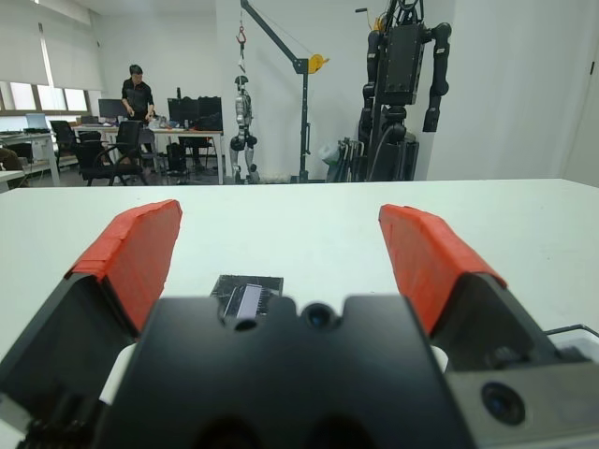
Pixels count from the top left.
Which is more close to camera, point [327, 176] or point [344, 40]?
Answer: Point [344, 40] sits closer.
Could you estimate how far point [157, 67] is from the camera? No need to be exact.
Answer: Its depth is about 12 feet.
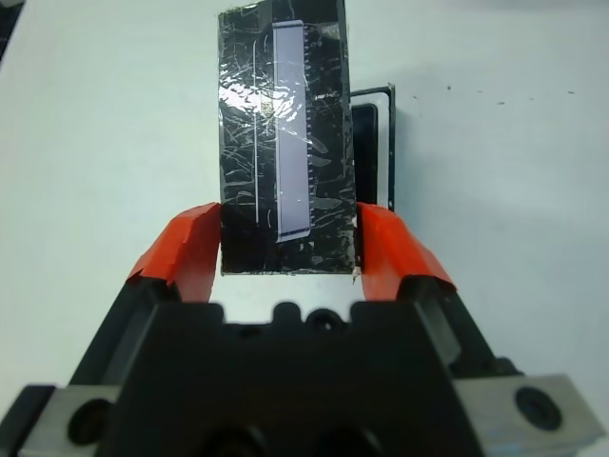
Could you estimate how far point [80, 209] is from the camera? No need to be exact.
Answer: Its depth is about 1 foot.
